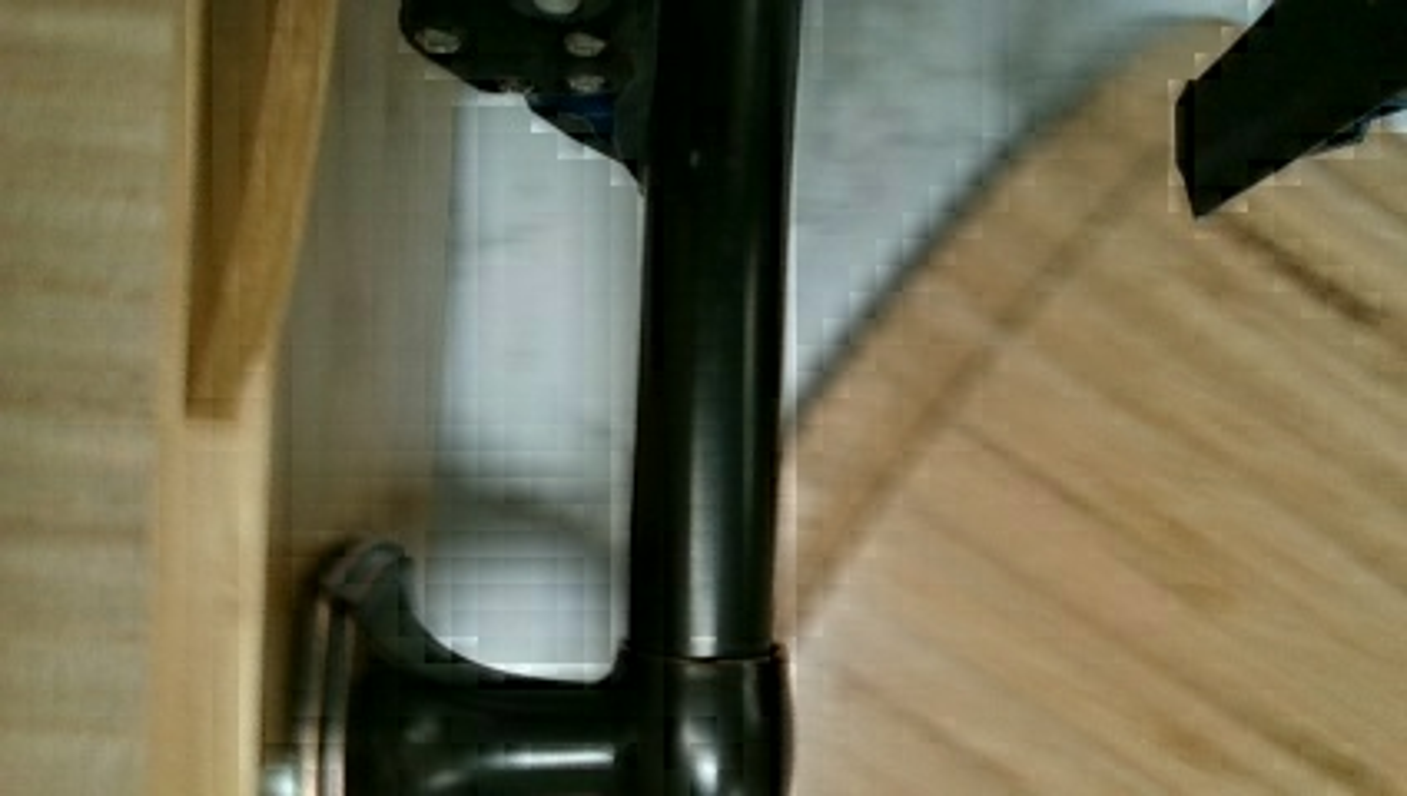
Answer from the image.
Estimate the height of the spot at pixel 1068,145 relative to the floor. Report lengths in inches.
0.0

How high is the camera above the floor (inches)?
8.6

